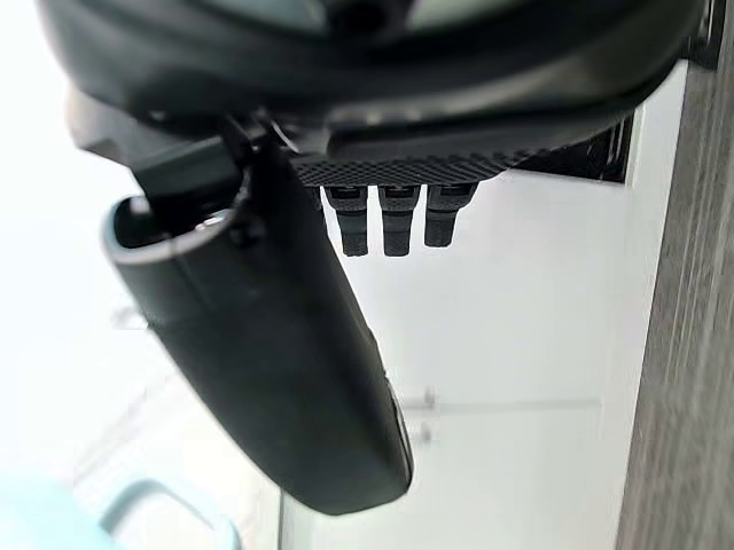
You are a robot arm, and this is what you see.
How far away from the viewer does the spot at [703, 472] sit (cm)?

It's 62.8 centimeters away.

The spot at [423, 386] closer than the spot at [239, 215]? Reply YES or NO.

NO

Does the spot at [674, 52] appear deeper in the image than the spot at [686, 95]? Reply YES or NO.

NO

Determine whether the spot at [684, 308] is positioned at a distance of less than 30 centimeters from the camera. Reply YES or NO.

NO

